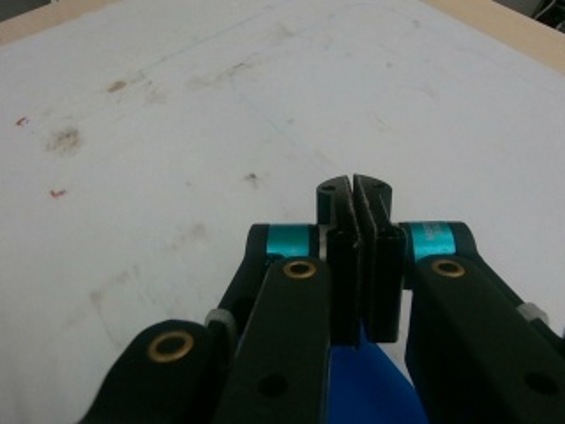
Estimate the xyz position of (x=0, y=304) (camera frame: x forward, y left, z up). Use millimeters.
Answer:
(236, 164, -54)

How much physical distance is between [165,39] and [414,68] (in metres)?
0.23

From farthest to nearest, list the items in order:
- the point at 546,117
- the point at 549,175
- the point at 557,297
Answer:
1. the point at 546,117
2. the point at 549,175
3. the point at 557,297

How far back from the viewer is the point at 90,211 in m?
0.27

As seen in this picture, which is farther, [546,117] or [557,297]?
[546,117]

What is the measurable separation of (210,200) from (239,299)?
0.19 m

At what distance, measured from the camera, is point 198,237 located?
0.799 ft

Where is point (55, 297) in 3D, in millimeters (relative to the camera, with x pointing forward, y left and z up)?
(234, 132, -50)

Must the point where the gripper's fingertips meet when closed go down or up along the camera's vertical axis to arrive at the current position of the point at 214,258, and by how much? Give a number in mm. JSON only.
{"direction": "down", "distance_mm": 22}

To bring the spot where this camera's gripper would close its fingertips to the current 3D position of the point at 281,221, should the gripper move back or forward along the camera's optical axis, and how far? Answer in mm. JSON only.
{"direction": "forward", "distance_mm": 131}

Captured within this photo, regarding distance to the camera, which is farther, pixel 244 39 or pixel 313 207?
pixel 244 39

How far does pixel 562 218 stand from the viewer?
0.709ft

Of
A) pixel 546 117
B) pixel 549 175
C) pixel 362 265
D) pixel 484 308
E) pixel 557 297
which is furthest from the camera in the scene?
pixel 546 117

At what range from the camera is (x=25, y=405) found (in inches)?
7.93

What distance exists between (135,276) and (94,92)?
191 millimetres

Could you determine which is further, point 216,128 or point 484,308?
point 216,128

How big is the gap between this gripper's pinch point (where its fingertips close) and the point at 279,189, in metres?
0.15

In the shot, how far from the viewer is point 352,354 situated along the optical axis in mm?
187

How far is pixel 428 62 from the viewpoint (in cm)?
31.1

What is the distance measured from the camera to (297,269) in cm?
7.6

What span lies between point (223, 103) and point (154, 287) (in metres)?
0.16

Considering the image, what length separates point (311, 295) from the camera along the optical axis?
6.6 cm

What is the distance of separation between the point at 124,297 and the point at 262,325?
0.19 metres

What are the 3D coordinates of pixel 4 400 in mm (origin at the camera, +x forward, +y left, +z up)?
(205, 140, -95)

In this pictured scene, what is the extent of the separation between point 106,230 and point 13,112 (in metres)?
0.17

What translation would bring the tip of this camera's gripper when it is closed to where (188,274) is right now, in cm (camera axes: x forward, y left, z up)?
(11.8, 7.2, -3.0)

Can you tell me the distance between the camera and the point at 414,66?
0.31 m
